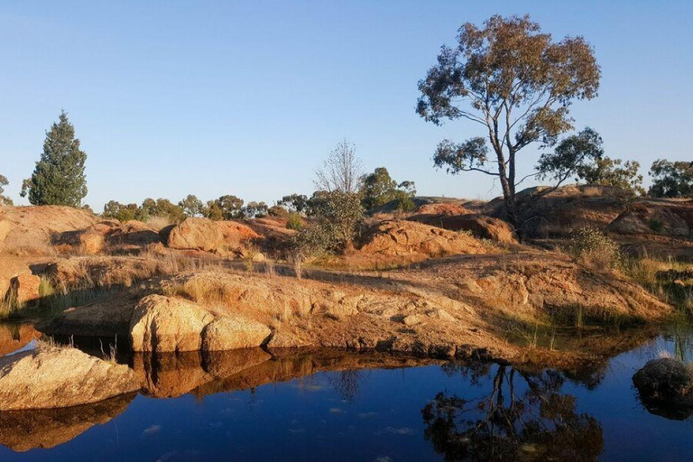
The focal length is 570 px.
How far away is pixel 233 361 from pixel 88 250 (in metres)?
14.7

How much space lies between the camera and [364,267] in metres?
19.1

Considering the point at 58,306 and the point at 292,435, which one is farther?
the point at 58,306

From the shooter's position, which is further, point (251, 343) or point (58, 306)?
point (58, 306)

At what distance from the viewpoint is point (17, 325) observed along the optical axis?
1260 cm

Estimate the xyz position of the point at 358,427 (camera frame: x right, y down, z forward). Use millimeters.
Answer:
(153, 2466, 7188)

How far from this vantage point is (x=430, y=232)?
2284 cm

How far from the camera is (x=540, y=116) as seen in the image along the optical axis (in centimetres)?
2681

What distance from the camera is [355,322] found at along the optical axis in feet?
37.2

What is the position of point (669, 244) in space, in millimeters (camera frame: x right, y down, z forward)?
(12911, 560, 22891)

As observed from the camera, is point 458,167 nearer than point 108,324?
No

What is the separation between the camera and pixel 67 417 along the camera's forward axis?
7422 millimetres

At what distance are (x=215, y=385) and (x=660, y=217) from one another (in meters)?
25.1

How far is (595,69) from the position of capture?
1047 inches

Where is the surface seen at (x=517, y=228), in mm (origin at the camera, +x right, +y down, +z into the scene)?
(8255, -109, 27609)

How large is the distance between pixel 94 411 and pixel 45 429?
0.71 meters

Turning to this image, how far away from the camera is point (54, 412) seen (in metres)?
7.56

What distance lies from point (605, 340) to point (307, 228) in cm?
1212

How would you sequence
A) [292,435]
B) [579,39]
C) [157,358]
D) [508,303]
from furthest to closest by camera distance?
[579,39] → [508,303] → [157,358] → [292,435]

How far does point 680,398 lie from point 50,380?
877cm

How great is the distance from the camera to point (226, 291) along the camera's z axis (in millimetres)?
11719

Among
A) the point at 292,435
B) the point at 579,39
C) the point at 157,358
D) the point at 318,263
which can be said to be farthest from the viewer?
the point at 579,39

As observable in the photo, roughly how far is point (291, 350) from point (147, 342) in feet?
8.49
